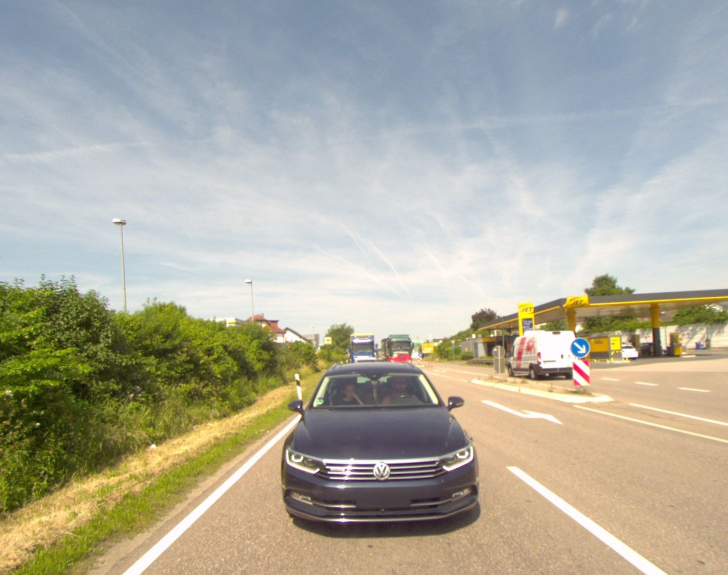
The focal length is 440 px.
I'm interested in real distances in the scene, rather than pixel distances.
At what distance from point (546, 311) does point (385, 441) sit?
42.6 metres

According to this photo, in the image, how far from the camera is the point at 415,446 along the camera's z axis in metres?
3.79

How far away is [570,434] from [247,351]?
15.8 meters

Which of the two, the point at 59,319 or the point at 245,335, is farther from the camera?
the point at 245,335

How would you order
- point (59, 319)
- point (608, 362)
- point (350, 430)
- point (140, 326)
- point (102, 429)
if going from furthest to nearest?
point (608, 362), point (140, 326), point (59, 319), point (102, 429), point (350, 430)

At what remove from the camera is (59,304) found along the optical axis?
34.5ft

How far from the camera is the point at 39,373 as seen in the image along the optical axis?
6.66 m

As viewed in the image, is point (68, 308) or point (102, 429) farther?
point (68, 308)

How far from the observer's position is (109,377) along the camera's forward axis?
34.5 ft

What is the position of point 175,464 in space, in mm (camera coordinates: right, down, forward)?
(-3045, 2839, 6732)

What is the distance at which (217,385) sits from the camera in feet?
51.9

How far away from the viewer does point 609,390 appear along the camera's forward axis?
54.2ft

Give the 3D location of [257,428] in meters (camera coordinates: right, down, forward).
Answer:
(-2.50, 3.31, 9.92)

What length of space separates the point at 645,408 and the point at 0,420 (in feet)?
46.1

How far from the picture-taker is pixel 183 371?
1448 cm

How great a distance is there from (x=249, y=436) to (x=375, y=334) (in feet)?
130

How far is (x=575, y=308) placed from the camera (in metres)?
40.9

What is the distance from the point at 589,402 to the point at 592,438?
4.56 metres

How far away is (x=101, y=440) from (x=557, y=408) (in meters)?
11.3

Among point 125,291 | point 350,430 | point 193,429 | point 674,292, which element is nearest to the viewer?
point 350,430

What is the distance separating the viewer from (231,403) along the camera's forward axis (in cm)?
1544

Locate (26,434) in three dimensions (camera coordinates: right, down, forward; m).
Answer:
(-5.32, 2.31, 6.67)
